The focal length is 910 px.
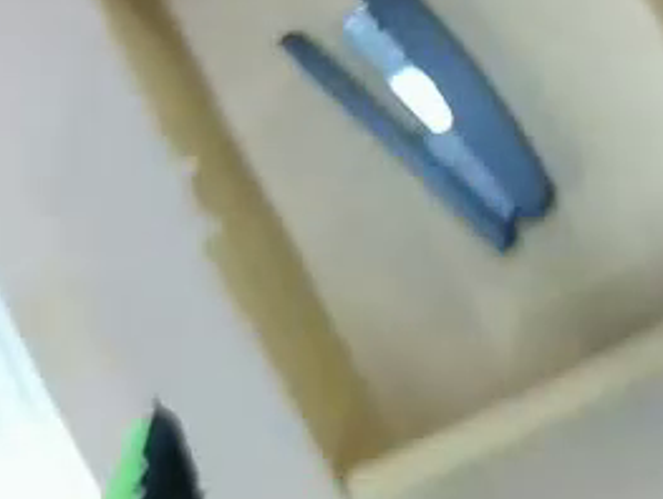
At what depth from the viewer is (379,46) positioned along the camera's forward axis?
13.64 inches

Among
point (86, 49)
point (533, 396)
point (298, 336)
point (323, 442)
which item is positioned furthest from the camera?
point (86, 49)

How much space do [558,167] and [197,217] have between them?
0.144 m

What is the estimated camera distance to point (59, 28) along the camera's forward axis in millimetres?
408

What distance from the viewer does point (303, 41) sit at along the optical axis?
348mm

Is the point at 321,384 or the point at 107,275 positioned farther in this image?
the point at 107,275

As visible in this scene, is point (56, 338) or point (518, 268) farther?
point (56, 338)

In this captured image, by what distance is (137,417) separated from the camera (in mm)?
412

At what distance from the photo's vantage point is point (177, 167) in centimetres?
31.1

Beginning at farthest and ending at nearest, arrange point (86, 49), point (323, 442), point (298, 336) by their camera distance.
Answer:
point (86, 49) → point (298, 336) → point (323, 442)

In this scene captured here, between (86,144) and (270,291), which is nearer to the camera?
(270,291)

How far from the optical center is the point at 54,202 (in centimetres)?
41.4

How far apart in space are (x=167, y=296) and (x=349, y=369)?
88 mm

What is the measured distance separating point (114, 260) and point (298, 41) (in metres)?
0.134

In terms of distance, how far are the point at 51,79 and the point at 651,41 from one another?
266 millimetres

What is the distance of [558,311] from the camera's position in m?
0.360

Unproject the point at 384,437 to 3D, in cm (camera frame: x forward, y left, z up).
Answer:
(37.3, -2.1, -7.7)

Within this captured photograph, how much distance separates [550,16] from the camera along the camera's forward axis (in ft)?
1.160

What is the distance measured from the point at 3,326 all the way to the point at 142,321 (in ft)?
0.736

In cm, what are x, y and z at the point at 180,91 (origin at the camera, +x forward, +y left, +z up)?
(34.8, 5.9, 6.0)

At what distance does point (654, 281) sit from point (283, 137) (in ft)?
0.536

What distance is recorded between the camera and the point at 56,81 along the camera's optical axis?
16.13 inches

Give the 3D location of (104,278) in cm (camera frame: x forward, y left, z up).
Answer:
(41.0, 10.3, -1.4)
